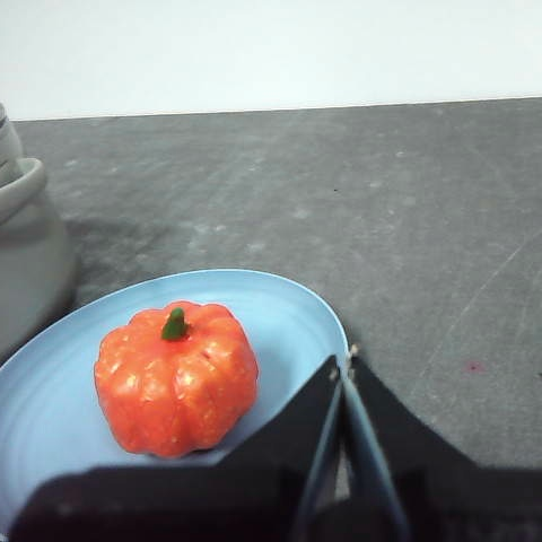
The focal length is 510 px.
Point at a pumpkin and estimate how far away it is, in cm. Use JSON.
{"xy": [176, 378], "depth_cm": 23.0}
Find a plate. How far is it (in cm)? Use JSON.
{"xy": [41, 418], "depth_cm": 28.5}
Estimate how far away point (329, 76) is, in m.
0.73
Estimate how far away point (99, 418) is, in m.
0.28
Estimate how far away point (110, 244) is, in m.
0.46
